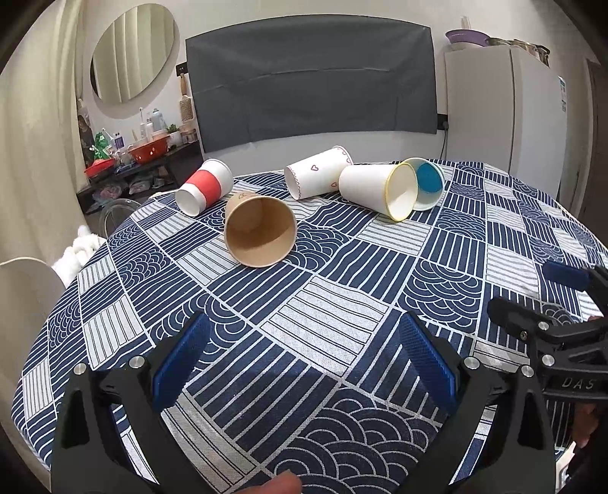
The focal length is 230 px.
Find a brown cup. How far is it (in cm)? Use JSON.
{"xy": [260, 227], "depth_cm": 27.5}
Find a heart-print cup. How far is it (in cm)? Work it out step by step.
Position in the image: (315, 175)
Opposite edges: (287, 188), (352, 161)
Span in the image = √((352 − 287)² + (188 − 161)²) = 70 px
Real span ≈ 10.5 cm
Depth = focal length × real span / span in the image = 230 × 10.5 / 70 = 34.5 cm
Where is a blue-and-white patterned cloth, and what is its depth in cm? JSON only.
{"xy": [304, 381], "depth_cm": 13.0}
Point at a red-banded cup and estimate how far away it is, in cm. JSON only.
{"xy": [212, 181], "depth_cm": 35.1}
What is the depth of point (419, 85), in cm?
81.7
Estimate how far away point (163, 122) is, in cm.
85.2
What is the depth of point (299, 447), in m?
0.093
